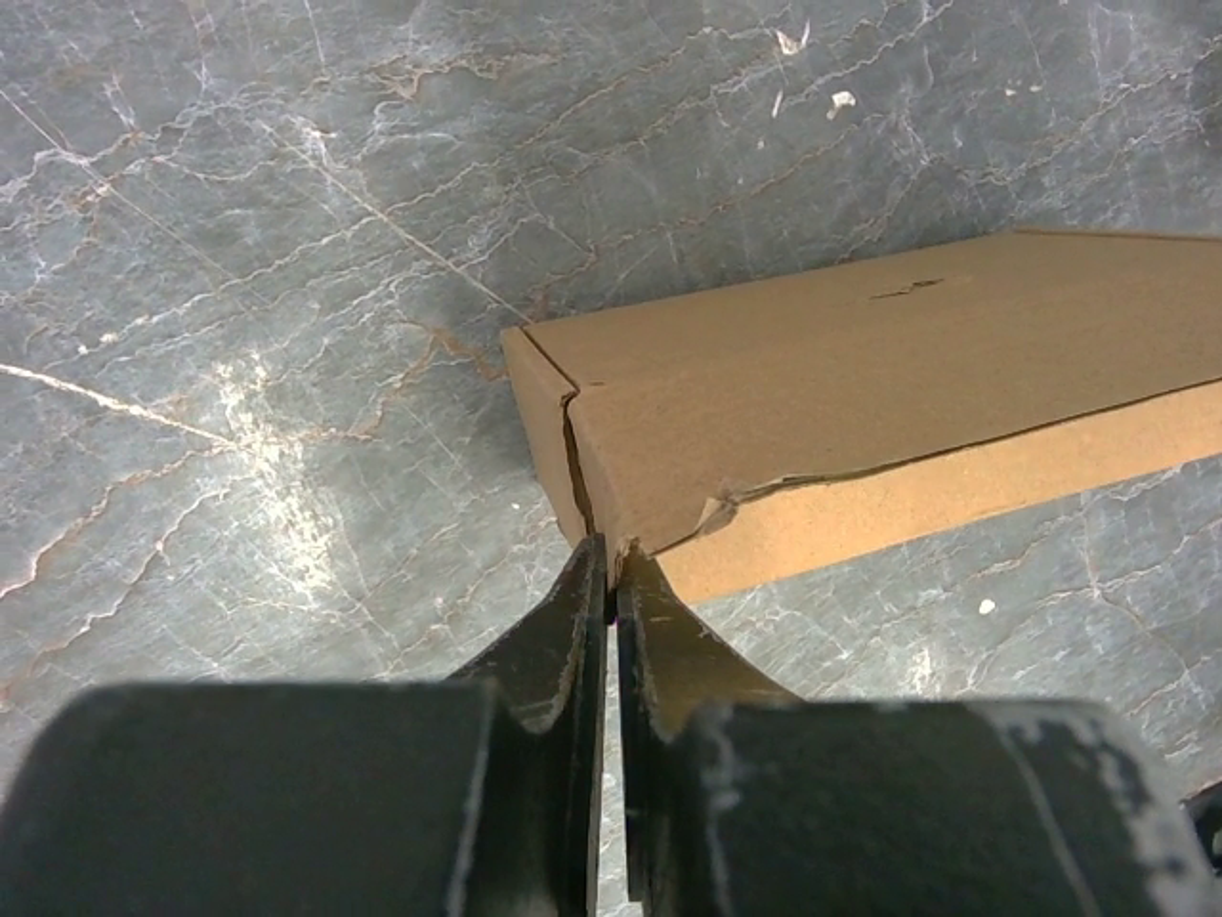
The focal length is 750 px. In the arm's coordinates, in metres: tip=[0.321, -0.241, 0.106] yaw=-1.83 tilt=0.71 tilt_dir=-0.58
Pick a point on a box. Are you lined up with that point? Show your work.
Box: pixel (860, 402)
Going straight down, the gripper lands at: (536, 465)
Offset right in the image ≈ 0.052 m
Offset up in the image ≈ 0.030 m
Image right, in the arm's axes = (cos(yaw), sin(yaw)) = (cos(-1.83), sin(-1.83)) = (-0.256, -0.967)
Image up, in the arm's axes = (-sin(yaw), cos(yaw)) = (0.967, -0.256)
Move = offset right × image right + offset up × image up = 0.052 × (-0.256, -0.967) + 0.030 × (0.967, -0.256) = (0.016, -0.058) m
New position = tip + move = (0.321, -0.241) + (0.016, -0.058) = (0.337, -0.299) m
Length of the move = √(0.016² + (-0.058)²) = 0.060 m
Lined up (within 0.02 m)? 0.060 ≥ 0.02, so no
